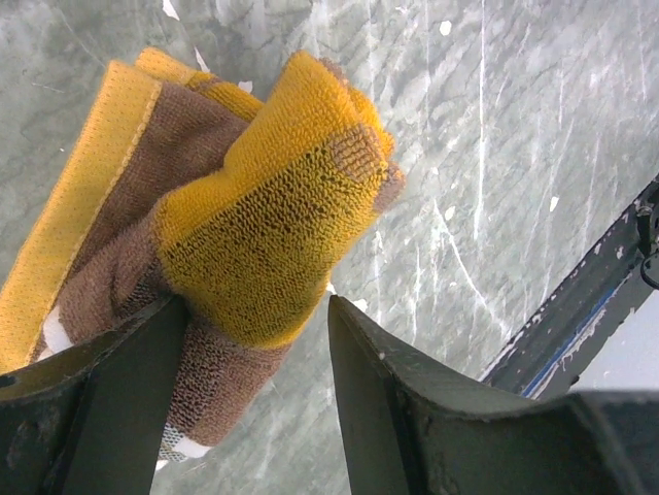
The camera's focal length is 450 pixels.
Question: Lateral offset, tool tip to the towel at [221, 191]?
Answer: Approximately 7 millimetres left.

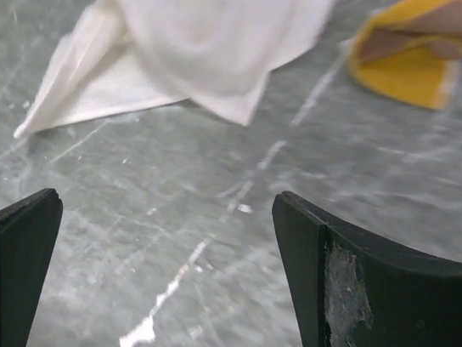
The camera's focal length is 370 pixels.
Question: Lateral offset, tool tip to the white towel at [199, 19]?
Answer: Approximately 20 millimetres right.

